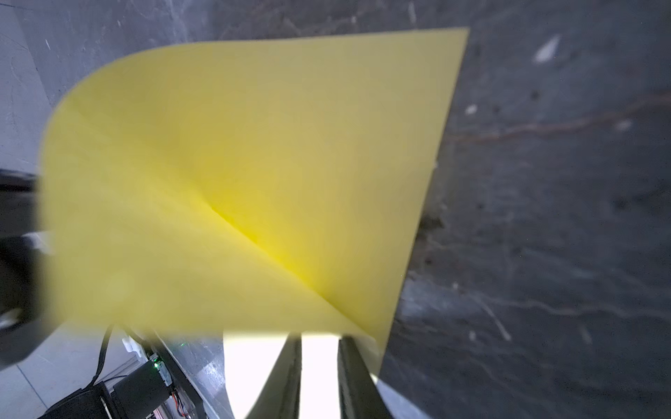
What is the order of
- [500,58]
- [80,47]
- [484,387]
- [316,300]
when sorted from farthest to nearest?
[80,47] → [316,300] → [484,387] → [500,58]

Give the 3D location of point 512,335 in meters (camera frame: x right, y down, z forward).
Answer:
(0.046, 0.028, 0.056)

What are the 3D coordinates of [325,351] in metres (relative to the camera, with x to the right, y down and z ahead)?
(0.002, 0.058, 0.103)

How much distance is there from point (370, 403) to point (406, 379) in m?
0.029

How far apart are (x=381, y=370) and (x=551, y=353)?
53 millimetres

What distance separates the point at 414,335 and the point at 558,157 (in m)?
0.057

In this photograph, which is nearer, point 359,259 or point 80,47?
point 359,259

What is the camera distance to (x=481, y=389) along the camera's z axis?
0.065 metres

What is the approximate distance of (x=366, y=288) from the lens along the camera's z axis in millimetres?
78

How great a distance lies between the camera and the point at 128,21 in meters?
0.126

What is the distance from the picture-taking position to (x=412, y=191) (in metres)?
0.061

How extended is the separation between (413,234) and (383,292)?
2.2cm

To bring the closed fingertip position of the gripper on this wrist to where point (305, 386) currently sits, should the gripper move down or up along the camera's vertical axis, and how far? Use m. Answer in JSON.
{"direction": "down", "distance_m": 0.035}

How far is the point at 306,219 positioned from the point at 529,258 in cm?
6.1

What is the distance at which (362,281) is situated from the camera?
7.8 cm

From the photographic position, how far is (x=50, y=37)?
23.6 centimetres

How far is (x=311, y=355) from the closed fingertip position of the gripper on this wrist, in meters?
0.021

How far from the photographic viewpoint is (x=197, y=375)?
0.287 meters

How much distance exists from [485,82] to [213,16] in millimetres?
93

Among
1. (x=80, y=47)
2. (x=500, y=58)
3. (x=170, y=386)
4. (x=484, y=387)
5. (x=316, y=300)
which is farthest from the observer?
(x=170, y=386)

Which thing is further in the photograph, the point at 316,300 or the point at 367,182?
the point at 316,300

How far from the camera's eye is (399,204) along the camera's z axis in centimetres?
6.4

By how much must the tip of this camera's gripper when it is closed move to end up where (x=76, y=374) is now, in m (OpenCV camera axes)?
(-0.561, 0.302, 0.442)

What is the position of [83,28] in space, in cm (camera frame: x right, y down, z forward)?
(-17.4, -12.5, 17.2)

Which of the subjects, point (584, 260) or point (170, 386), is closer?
point (584, 260)

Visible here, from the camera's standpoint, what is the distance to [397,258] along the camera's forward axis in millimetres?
69

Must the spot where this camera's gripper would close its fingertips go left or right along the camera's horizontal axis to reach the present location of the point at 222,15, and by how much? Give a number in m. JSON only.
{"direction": "left", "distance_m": 0.034}
